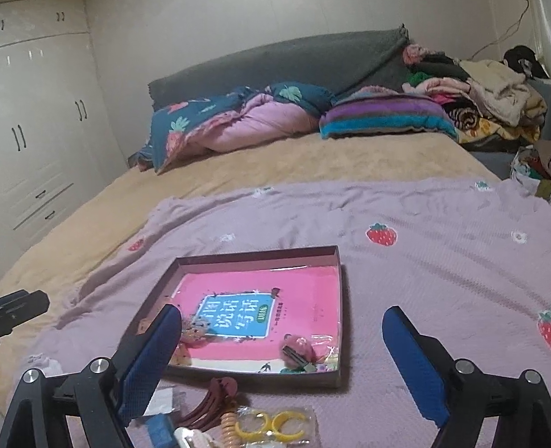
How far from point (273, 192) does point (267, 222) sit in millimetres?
144

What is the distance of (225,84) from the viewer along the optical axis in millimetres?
1957

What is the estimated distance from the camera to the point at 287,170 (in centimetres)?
91.2

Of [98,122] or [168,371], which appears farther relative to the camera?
[98,122]

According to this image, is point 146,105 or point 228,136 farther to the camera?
point 146,105

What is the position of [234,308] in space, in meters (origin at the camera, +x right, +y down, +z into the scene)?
(-0.063, 0.127, 0.399)

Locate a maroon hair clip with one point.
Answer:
(213,407)

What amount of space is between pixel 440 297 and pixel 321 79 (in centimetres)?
188.2

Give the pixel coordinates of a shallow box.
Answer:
(336, 300)

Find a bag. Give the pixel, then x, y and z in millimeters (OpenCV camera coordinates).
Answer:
(278, 423), at (1, 197, 220)

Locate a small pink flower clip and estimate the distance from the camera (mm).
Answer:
(300,347), 285 mm

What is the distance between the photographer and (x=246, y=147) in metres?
1.361

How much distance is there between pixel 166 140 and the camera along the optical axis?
1.325 meters

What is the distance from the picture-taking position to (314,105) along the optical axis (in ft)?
4.133

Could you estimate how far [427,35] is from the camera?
150.3 centimetres

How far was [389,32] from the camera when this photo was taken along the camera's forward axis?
61.54 inches

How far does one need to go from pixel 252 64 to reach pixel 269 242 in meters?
1.856

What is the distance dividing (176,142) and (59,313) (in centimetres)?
104.3

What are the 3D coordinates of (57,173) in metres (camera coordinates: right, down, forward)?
(-1.961, -0.480, 1.859)

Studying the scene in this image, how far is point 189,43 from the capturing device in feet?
6.476

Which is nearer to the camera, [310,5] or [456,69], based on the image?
[456,69]

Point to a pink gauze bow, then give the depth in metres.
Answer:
(191, 336), 0.343 metres
